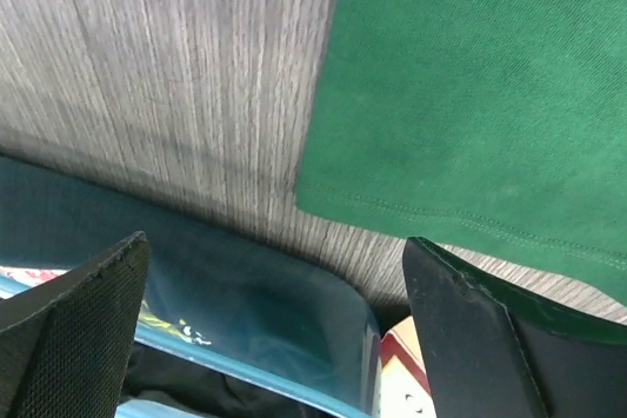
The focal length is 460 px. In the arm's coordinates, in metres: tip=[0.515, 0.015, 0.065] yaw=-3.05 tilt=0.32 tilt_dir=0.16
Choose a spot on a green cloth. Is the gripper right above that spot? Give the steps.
Green cloth: pixel (489, 112)
Where the gripper would land: (318, 141)
Error right in the image ~ 0.054 m
Error up in the image ~ 0.028 m
Image right, in the arm's axes = (cos(yaw), sin(yaw)) = (cos(-3.05), sin(-3.05)) = (-0.996, -0.091)
Image up, in the arm's axes = (-sin(yaw), cos(yaw)) = (0.091, -0.996)
Move = error right * image right + error up * image up = 0.054 * (-0.996, -0.091) + 0.028 * (0.091, -0.996) = (-0.051, -0.033) m
Target = tip + move = (0.515, 0.015) + (-0.051, -0.033) = (0.464, -0.018) m
Distance to move = sqrt((-0.051)**2 + (-0.033)**2) = 0.061 m
Lined up (within 0.02 m)? 0.061 >= 0.02, so no
